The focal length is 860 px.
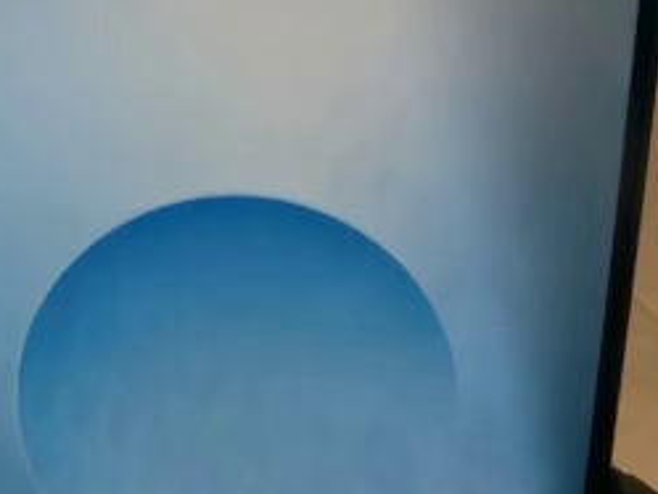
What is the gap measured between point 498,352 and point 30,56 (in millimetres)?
52

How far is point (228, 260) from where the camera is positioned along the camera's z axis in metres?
0.081

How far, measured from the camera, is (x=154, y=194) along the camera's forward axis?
0.259ft

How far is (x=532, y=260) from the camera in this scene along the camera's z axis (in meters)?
0.084

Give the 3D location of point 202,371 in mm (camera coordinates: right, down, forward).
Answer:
(-13, 12, 84)

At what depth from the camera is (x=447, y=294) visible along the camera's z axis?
0.084 metres

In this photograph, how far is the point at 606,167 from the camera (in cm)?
8.2

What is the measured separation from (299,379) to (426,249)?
0.018 m

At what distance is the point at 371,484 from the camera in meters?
0.088

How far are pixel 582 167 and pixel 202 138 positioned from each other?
35mm

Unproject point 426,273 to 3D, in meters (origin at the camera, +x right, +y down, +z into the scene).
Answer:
(0.009, 0.002, 0.084)

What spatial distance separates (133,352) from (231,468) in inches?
0.62

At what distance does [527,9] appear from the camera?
7.8 centimetres

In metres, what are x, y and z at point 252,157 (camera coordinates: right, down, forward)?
(-0.007, -0.008, 0.079)

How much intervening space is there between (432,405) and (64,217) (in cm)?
4.0

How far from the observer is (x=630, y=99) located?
0.081m

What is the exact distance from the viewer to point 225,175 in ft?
0.260
